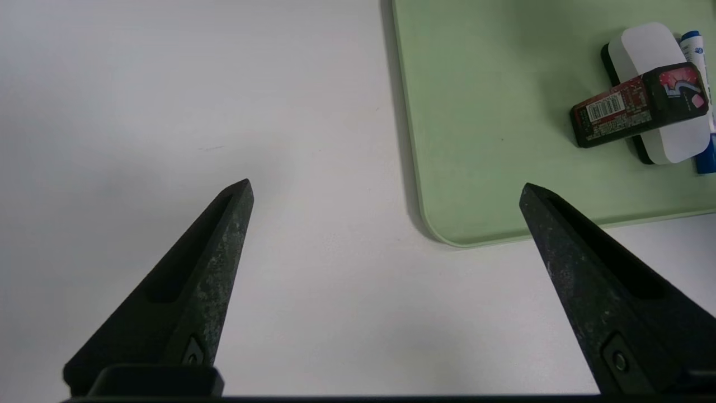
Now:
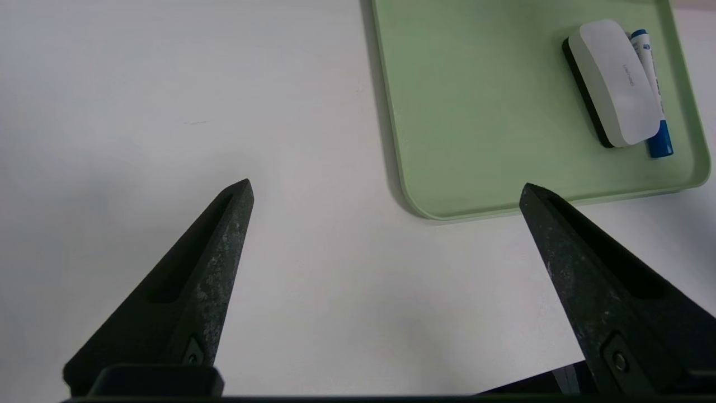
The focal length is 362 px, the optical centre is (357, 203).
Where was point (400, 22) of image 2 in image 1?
[422, 29]
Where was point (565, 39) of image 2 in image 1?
[604, 45]
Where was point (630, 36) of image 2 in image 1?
[679, 38]
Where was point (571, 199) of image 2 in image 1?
[604, 221]
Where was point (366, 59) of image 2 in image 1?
[384, 71]
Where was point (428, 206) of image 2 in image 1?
[445, 229]
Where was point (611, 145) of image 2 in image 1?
[651, 162]
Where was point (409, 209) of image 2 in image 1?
[426, 231]
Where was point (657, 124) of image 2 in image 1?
[706, 138]
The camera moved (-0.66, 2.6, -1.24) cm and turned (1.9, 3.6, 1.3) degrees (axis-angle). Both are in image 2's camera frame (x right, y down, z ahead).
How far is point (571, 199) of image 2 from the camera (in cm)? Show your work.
Same point in image 1: (604, 221)
Lens distortion: small
Without the rotation = (604, 221) rotated by (-1.9, -3.6, -1.3) degrees = (573, 227)
Shift in y = 227 - 199 = 28 px
Pixels from centre = 227 - 203 = 24 px
Depth = (focal length * move down - pixels from centre * move ahead) / shift = (362 * 2.6 - 24 * (-1.24)) / 28 = (941.2 - (-29.76)) / 28 = 970.96 / 28 = 34.7 cm
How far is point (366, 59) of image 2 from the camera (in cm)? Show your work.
Same point in image 1: (384, 71)
Lens distortion: small
Without the rotation = (384, 71) rotated by (-1.9, -3.6, -1.3) degrees = (358, 84)
Shift in y = 84 - 59 = 25 px
Pixels from centre = 84 - 203 = -119 px
Depth = (focal length * move down - pixels from centre * move ahead) / shift = (362 * 2.6 - (-119) * (-1.24)) / 25 = (941.2 - 147.56) / 25 = 793.64 / 25 = 31.7 cm
